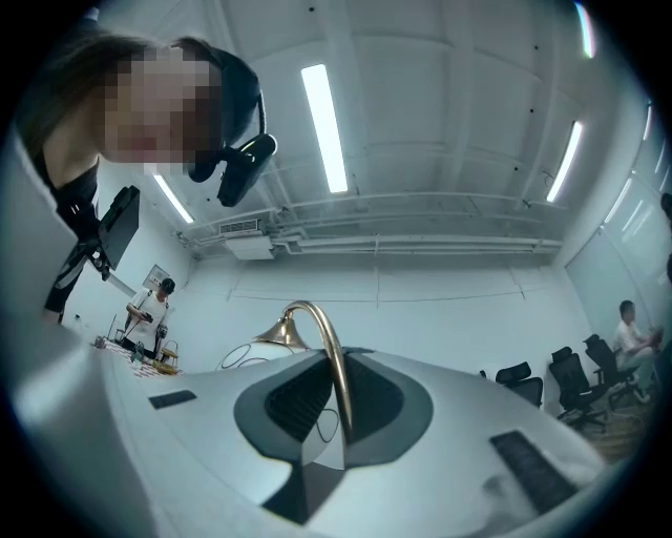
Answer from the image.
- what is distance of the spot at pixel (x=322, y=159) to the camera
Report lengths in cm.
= 128
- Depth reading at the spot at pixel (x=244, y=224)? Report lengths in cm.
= 216
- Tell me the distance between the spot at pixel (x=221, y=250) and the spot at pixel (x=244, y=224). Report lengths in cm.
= 164
